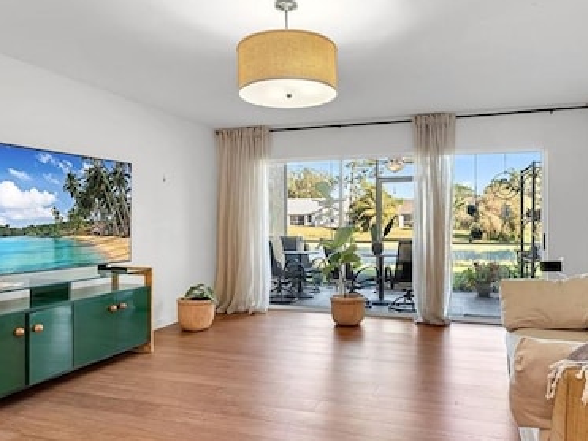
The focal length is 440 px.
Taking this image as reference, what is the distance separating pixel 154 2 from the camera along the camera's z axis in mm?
2514

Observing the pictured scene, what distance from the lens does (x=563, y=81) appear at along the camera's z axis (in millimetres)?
3705

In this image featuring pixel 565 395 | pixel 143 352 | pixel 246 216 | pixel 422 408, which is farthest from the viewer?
pixel 246 216

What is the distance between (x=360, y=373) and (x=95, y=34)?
301cm

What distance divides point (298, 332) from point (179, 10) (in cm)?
324

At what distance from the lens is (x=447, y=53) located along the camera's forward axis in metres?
3.13

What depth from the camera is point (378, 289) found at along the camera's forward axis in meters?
5.79

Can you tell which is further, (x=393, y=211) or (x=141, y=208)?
(x=393, y=211)

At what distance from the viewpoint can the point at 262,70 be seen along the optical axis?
226 centimetres

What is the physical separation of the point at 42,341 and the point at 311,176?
12.3 ft

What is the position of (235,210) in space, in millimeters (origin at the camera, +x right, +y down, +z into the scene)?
(-736, -132, 5781)

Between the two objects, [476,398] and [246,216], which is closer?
[476,398]

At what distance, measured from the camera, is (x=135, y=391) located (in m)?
3.14

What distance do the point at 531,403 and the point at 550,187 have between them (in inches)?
158

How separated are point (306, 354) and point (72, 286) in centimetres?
208

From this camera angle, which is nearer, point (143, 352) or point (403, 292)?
point (143, 352)

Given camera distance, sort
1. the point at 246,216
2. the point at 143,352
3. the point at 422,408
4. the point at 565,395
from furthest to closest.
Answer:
the point at 246,216 → the point at 143,352 → the point at 422,408 → the point at 565,395

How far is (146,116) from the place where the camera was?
4.80 meters

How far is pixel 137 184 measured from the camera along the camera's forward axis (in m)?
4.66

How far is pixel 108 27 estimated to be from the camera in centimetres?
288

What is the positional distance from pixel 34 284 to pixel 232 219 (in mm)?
2772

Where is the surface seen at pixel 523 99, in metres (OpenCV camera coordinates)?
(2.33, -1.22, 4.26)

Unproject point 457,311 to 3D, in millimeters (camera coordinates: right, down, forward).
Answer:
(1982, 1098, 5123)
